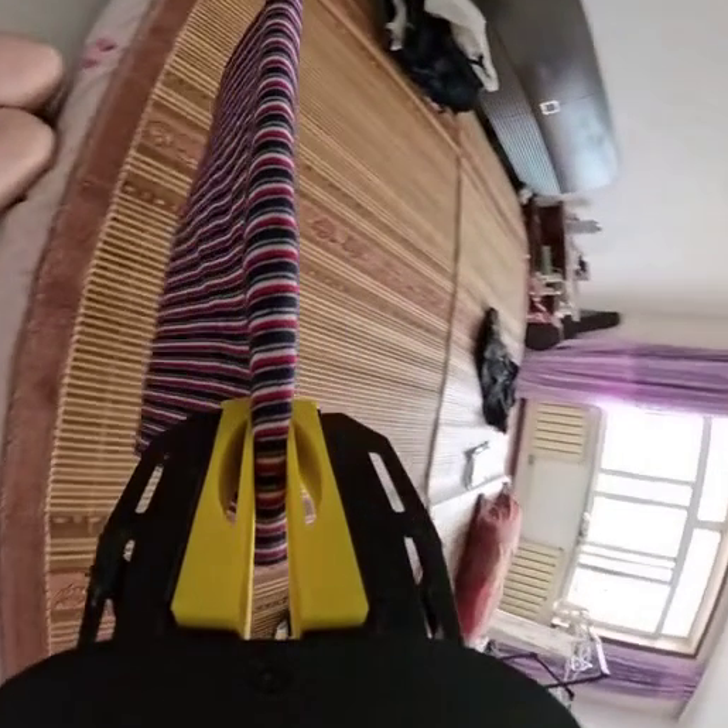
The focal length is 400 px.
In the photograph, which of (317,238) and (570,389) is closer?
(317,238)

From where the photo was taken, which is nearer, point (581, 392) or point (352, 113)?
point (352, 113)

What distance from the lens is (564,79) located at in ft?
6.463

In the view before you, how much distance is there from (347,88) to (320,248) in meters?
0.564

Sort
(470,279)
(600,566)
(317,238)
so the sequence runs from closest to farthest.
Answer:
1. (317,238)
2. (470,279)
3. (600,566)

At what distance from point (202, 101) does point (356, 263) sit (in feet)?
1.958

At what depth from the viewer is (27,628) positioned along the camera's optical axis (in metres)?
0.405

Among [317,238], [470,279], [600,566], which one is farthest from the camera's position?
[600,566]

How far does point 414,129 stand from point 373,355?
924 mm

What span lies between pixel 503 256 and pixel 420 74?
1286mm

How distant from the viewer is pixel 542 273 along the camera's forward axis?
11.027 ft

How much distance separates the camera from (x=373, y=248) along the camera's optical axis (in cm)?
118.7

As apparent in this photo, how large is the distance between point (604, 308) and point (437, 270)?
5.342 meters

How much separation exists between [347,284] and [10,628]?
1069 mm

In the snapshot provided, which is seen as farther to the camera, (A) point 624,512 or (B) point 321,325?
(A) point 624,512

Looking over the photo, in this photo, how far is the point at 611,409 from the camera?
5.588m

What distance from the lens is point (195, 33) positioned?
0.627 meters

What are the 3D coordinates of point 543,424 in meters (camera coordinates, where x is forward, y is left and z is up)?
(6.086, -2.847, -0.940)

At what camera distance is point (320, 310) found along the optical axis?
3.266 feet

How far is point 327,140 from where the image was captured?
0.996 meters

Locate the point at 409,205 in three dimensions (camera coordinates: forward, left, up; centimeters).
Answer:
(136.7, -17.4, 55.2)

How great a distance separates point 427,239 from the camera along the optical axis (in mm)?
1485

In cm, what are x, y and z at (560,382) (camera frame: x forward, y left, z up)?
(593.4, -304.7, -28.7)
